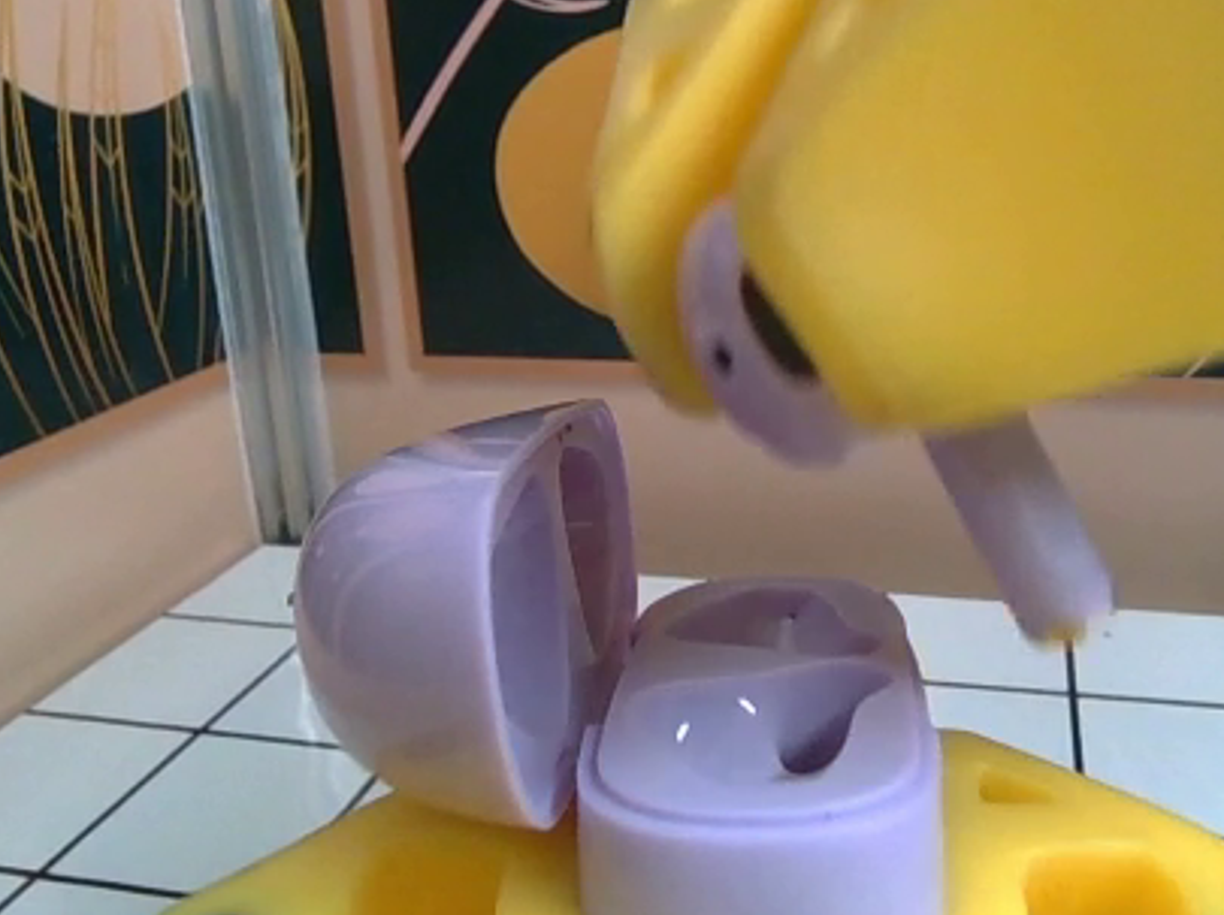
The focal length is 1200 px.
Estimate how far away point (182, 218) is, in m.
0.731
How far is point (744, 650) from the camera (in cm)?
8.0
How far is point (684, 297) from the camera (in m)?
0.066
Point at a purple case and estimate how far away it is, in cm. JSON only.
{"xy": [763, 807], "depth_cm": 5.9}
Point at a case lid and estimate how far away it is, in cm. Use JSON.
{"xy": [445, 605], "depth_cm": 6.4}
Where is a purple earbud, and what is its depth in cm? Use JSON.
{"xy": [1020, 536], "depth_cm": 6.8}
